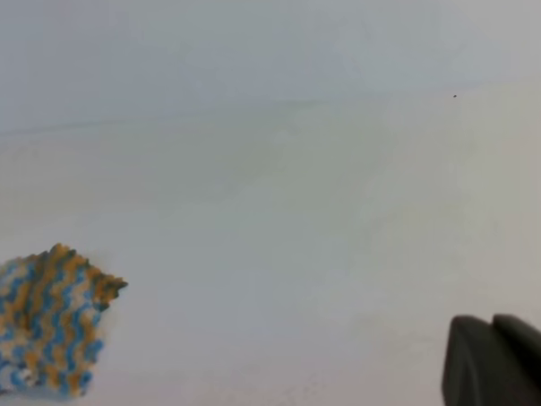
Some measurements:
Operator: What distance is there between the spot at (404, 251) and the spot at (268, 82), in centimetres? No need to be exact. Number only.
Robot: 26
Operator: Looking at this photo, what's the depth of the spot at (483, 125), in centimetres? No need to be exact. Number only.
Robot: 48
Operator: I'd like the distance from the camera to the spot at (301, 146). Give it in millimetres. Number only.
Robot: 462
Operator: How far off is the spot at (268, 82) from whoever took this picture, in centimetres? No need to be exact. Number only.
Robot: 51
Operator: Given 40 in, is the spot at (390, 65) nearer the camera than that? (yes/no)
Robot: yes
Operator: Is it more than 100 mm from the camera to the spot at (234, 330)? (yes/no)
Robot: yes
